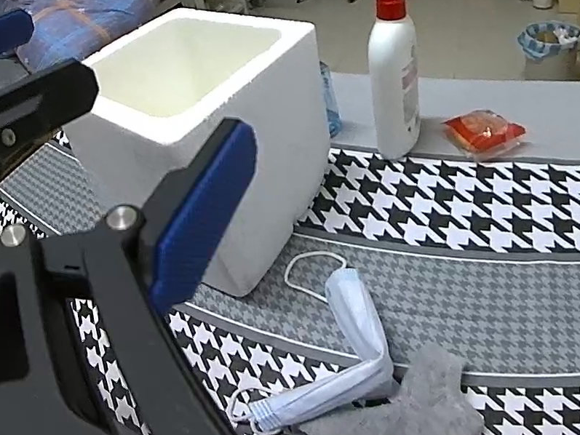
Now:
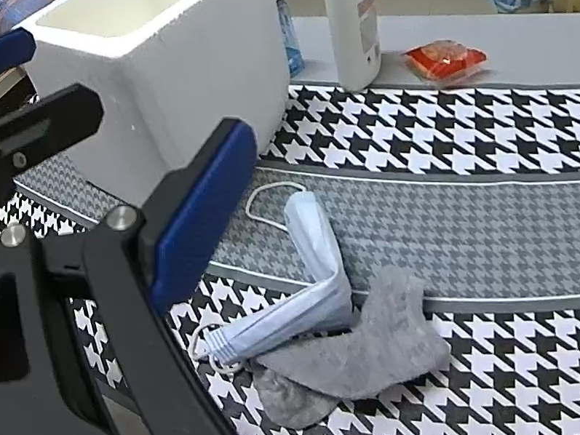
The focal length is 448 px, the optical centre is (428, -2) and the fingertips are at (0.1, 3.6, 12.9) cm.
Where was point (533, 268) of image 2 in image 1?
[564, 345]
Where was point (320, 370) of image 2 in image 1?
out of view
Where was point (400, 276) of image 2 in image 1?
[441, 356]
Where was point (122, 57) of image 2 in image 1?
[172, 144]
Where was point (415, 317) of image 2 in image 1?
[453, 393]
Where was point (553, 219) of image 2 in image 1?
out of view
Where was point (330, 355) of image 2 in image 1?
[370, 424]
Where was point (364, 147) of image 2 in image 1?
[403, 219]
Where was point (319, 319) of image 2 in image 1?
[362, 394]
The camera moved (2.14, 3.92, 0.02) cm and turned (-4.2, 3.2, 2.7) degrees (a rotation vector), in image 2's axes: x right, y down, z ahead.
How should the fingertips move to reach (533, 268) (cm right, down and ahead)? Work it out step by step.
Match in image 1: (564, 345)
Lens distortion: too large to triangulate
Depth ~ 24.5 cm
Right of the camera ~ 6.8 cm
Down from the camera ~ 17.4 cm
From the fingertips = (right, down, depth) - fingertips = (6.8, 17.4, 24.5) - (0.1, 3.6, 12.9) = (6.7, 13.8, 11.6) cm
If I closed now, would that point be between the fingertips? no
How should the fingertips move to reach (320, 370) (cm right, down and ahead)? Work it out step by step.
Match in image 1: out of view, so can't triangulate
Depth ~ 17.0 cm
Right of the camera ~ -5.7 cm
Down from the camera ~ 19.7 cm
From the fingertips = (right, down, depth) - fingertips = (-5.7, 19.7, 17.0) - (0.1, 3.6, 12.9) = (-5.8, 16.1, 4.1) cm
If I closed now, would that point be between the fingertips? no
